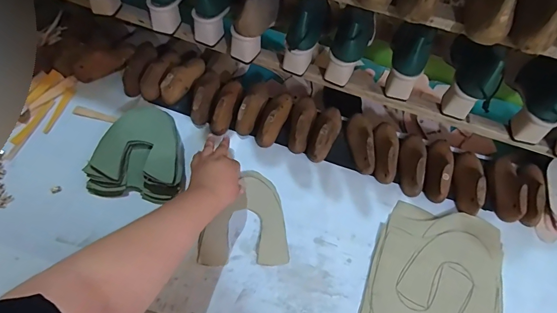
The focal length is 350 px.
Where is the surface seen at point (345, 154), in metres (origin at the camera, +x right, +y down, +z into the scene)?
(0.137, -0.004, 0.709)

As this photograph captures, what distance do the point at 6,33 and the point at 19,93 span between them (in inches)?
6.70

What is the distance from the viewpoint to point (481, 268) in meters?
0.605

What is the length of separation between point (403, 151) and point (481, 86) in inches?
7.48

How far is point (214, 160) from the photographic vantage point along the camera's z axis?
593 millimetres

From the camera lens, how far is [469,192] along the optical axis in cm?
64.9

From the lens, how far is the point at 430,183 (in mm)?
663

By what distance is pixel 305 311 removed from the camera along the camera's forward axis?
577 mm

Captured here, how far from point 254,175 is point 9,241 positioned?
17.82 inches

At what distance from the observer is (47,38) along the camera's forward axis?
2.701 ft

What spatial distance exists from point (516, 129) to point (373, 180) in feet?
0.866

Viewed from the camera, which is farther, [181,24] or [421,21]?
[181,24]

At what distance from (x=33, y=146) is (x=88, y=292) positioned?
1.602 feet

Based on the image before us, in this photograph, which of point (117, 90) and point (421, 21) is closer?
point (421, 21)

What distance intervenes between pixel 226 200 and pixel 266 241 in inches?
4.51

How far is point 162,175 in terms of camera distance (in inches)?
25.01

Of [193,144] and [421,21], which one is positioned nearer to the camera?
[421,21]

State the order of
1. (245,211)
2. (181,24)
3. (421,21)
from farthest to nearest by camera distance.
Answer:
(181,24) > (245,211) > (421,21)

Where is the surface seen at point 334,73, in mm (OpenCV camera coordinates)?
(106, -155, 651)

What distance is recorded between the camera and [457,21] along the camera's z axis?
0.482m

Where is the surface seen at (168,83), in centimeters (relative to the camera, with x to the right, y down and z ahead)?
(-23.0, -15.4, 72.6)

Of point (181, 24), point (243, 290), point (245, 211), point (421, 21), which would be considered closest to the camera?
point (421, 21)

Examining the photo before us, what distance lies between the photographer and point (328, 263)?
61.6cm
